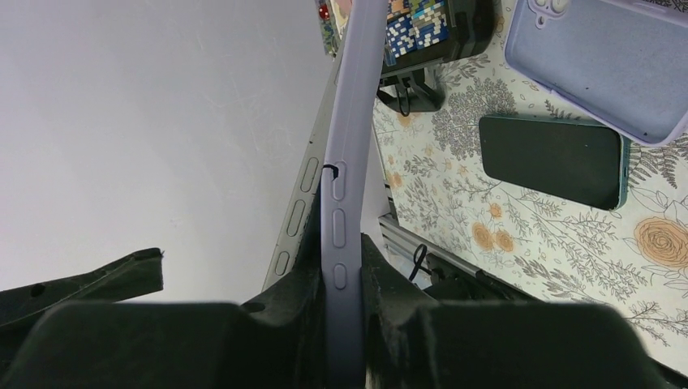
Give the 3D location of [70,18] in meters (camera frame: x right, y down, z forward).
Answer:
(-0.446, -0.290, 0.558)

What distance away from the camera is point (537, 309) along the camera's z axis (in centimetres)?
3.3

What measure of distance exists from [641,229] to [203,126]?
2.134ft

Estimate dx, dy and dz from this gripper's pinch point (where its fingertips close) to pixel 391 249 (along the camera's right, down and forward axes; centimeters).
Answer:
(10.1, 9.7, 65.2)

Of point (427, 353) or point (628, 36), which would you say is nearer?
point (427, 353)

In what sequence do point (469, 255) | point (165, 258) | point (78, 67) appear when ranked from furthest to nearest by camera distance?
point (165, 258)
point (78, 67)
point (469, 255)

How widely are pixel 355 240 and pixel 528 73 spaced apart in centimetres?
28.1

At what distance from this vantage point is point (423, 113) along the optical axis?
49.1 centimetres

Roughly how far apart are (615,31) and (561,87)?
54mm

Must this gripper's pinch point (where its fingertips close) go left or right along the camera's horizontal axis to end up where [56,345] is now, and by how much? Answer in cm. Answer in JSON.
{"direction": "left", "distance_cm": 2.6}

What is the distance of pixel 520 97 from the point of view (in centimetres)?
32.7

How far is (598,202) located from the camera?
0.282 metres

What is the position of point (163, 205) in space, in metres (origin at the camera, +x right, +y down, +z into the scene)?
(-0.347, 0.013, 0.659)

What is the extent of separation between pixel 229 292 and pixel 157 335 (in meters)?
0.761

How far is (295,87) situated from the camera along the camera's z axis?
2.293ft

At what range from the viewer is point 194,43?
624 millimetres

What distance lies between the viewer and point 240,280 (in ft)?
2.418

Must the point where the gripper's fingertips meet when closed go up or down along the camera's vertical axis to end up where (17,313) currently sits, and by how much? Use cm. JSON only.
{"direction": "down", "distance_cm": 4.7}

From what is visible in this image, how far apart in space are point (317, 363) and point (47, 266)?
0.755 m

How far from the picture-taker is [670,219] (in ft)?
0.800

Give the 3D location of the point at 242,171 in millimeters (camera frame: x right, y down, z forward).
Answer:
(-208, -54, 695)

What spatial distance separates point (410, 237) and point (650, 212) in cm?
44.1

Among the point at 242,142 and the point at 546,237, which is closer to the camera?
the point at 546,237

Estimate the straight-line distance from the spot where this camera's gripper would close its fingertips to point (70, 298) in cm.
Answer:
16.5

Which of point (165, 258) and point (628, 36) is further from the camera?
point (165, 258)

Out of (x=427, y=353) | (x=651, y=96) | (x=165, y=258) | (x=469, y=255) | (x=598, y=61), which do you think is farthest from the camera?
(x=165, y=258)

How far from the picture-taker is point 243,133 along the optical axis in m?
0.683
